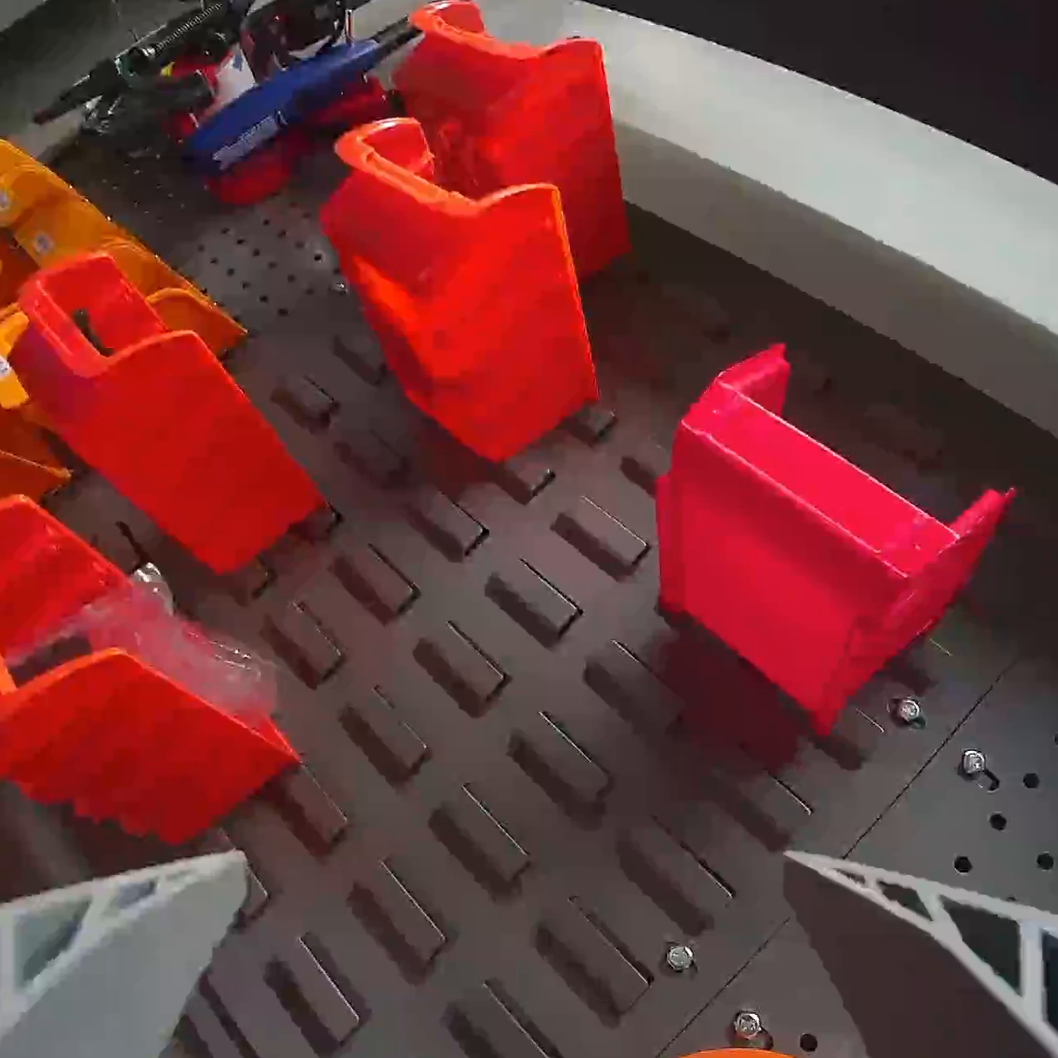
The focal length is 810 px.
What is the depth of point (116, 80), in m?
0.459
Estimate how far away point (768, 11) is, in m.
0.530
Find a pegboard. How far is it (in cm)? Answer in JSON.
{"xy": [549, 789], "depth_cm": 37.5}
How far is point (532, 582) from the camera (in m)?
0.422
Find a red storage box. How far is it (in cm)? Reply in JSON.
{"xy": [460, 280], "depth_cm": 33.7}
